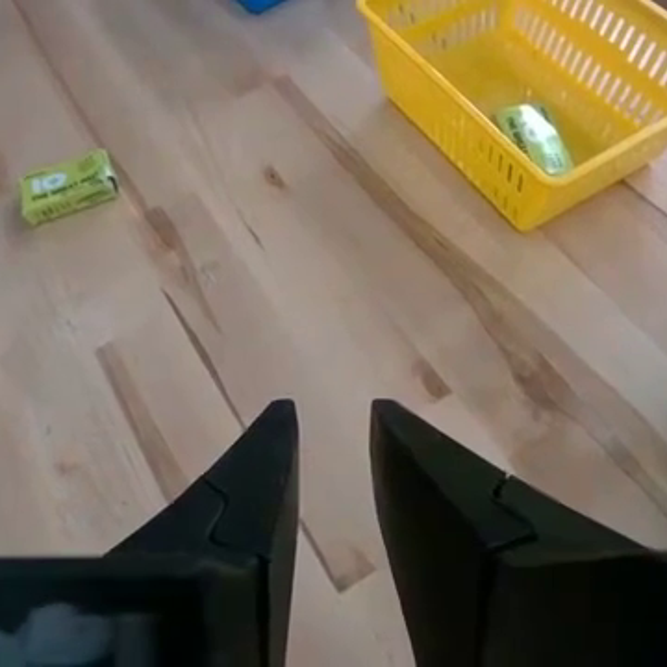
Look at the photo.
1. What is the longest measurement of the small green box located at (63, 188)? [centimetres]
5.3 centimetres.
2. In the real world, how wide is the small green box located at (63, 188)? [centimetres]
3.0 centimetres.
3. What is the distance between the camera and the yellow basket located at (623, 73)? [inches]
12.1 inches.
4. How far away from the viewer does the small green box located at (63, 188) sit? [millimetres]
331 millimetres.
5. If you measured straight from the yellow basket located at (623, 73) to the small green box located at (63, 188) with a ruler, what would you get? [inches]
11.9 inches.
